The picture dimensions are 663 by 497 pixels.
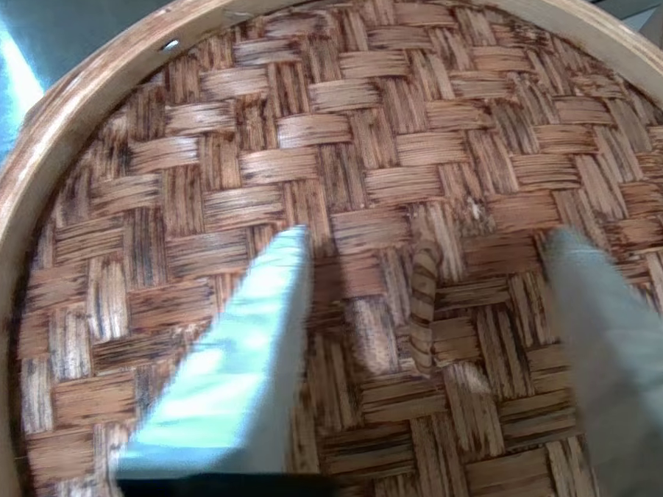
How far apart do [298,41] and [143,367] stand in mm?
127

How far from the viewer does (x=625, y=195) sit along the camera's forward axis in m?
0.156

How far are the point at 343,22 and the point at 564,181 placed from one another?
0.341ft

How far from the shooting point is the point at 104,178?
0.556 ft

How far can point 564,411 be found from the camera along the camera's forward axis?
5.34 inches

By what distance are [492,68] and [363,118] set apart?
5.5cm

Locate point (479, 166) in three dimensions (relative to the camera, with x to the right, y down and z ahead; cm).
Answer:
(5.2, -2.9, 16.1)

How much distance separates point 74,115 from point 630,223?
0.195 m

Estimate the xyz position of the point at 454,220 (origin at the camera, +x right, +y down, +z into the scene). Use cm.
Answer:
(4.1, -0.9, 15.4)

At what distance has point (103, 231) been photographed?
0.163 metres

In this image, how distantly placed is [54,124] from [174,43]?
51mm

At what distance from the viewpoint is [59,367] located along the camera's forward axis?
0.152m

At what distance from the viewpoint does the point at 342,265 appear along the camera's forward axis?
15.2 centimetres

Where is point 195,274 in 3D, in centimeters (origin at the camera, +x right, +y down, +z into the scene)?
(-4.2, 0.8, 15.6)

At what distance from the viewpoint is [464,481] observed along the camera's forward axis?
13.2 cm

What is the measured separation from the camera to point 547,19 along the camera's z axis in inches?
7.17

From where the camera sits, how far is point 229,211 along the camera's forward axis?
161 mm

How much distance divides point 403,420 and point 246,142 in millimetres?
106
